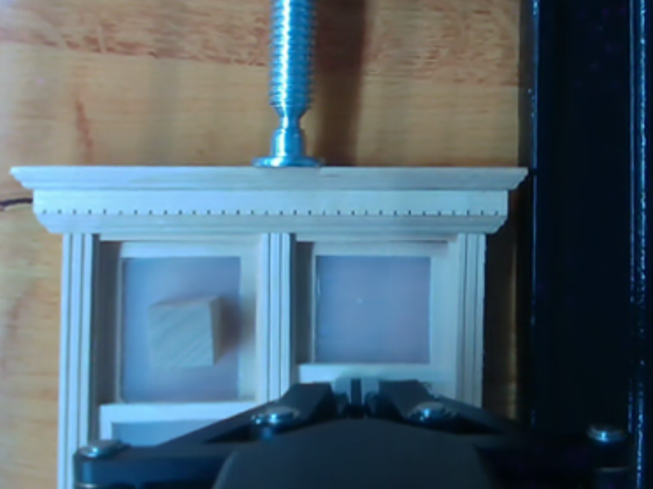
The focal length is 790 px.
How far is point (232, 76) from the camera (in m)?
0.273
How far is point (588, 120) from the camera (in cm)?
26.4
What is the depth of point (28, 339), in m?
0.270
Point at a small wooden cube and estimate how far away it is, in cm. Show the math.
Location: (185, 330)
Edge pixels: (150, 335), (220, 331)
Size in pixels = sqrt((220 - 150)^2 + (335 - 331)^2) = 70 px
Actual size ≈ 2.2 cm
Depth = focal length * actual size / size in pixels = 790 * 2.2 / 70 = 24.8 cm
